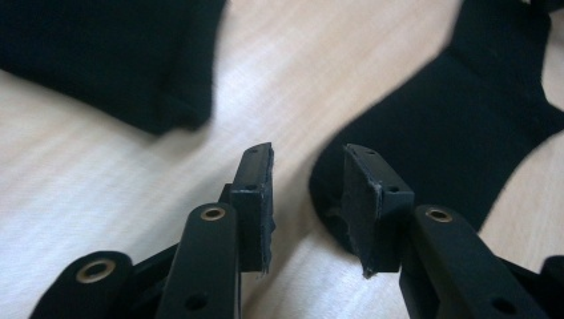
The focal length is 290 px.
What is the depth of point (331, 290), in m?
0.12
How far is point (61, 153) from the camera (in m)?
0.11
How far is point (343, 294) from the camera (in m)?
0.12
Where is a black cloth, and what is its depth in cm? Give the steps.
Position in the image: (455, 129)
Opposite edges: (401, 87), (503, 186)
Span in the image = √((503 - 401)² + (186 - 87)²) = 142 px
Physical span ≈ 7.8 cm
Distance = focal length · physical span / span in the image = 290 · 7.8 / 142 = 15.9 cm
